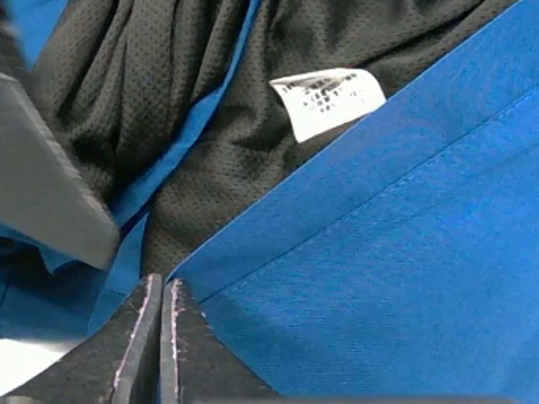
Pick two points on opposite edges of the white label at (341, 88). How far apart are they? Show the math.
Physical size ≈ 3.3 cm
Edges: (288, 111), (372, 76)
Apparent size = √((372 − 288)² + (111 − 76)²) = 91 px
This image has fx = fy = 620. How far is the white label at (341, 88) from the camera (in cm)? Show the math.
Depth = focal length × physical size / apparent size = 620 × 3.3 / 91 = 22.5 cm
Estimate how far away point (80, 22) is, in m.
0.24
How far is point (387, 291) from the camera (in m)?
0.17
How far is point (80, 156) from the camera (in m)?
0.24
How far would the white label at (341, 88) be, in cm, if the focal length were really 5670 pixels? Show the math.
Depth = focal length × physical size / apparent size = 5670 × 3.3 / 91 = 205.6 cm
